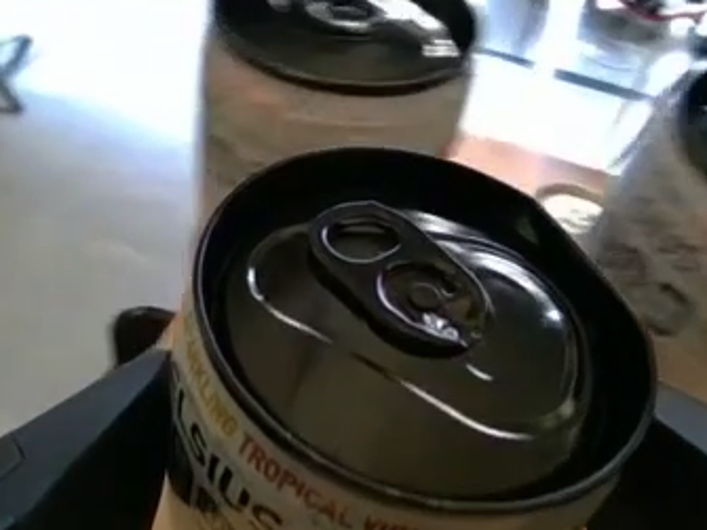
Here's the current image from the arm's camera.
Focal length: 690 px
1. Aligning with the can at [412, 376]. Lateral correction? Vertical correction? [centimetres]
right by 0.3 centimeters; up by 1.8 centimeters
